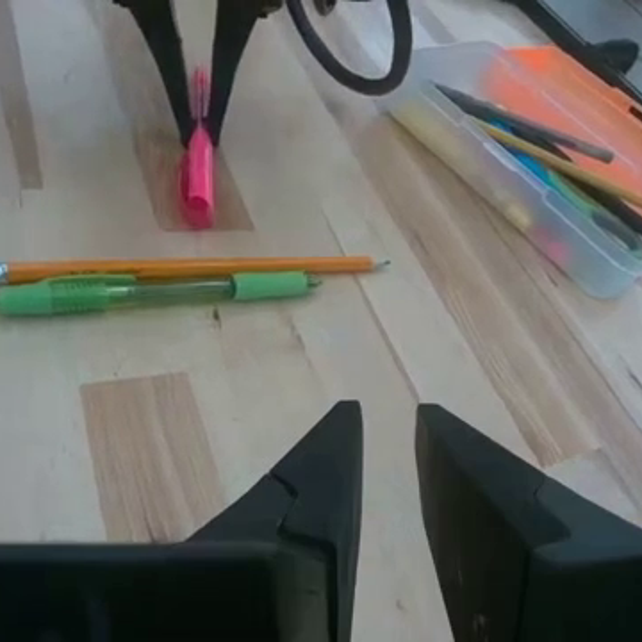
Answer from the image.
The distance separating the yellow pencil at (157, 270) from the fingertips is 15.6 cm.
